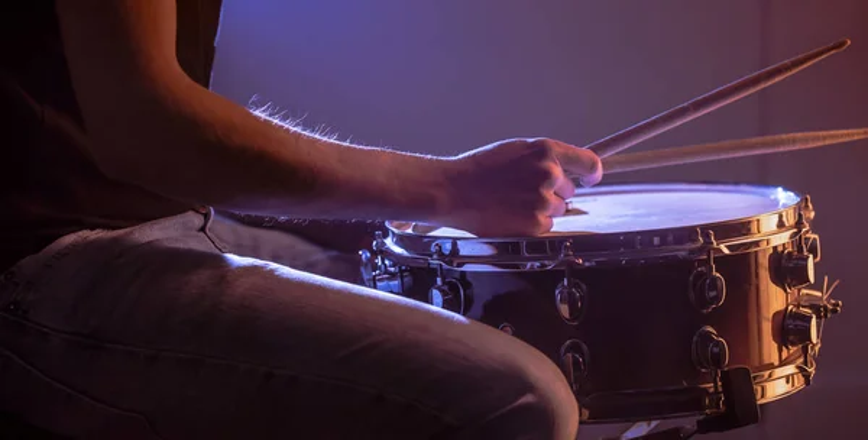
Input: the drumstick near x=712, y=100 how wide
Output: 14 millimetres
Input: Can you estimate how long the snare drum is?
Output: 381 millimetres
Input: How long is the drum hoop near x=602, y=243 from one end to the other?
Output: 338 millimetres
